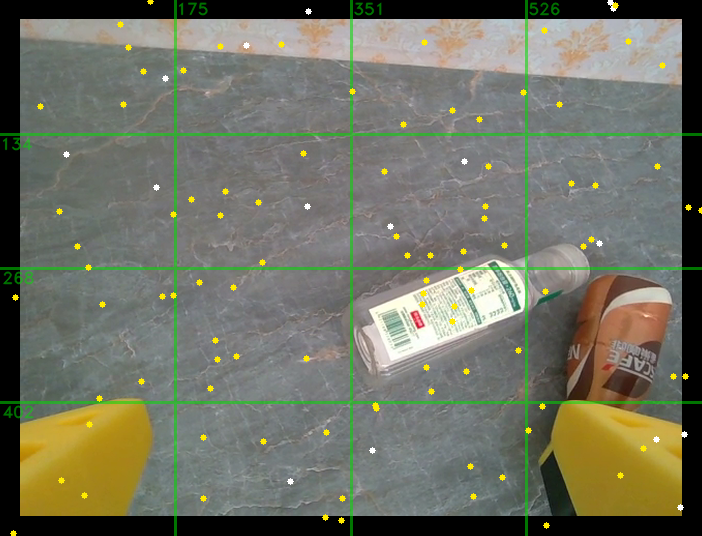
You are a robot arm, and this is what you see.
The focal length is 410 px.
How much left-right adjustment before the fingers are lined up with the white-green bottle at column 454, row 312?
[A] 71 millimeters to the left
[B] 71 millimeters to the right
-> B
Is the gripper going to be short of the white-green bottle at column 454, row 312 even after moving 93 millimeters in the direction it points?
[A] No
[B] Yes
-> B
